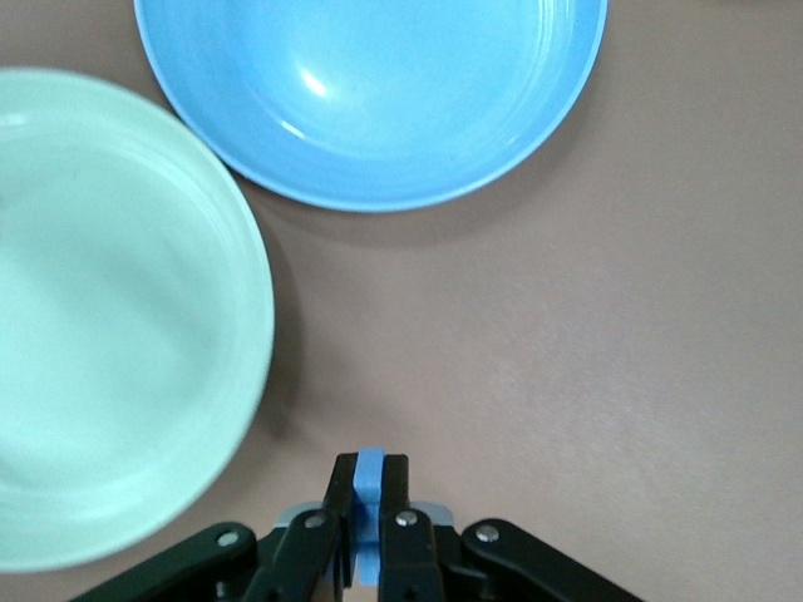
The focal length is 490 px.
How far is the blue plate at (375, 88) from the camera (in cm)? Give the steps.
Real size ~ 16.7 cm
Opposite edges: (172, 105), (572, 105)
Apparent size = 572 - 172 = 400 px
Distance from the camera = focal length * real size / apparent size = 490 * 16.7 / 400 = 20.5 cm
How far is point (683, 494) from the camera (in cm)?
22.6
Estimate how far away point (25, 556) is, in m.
0.19
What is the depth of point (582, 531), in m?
0.22
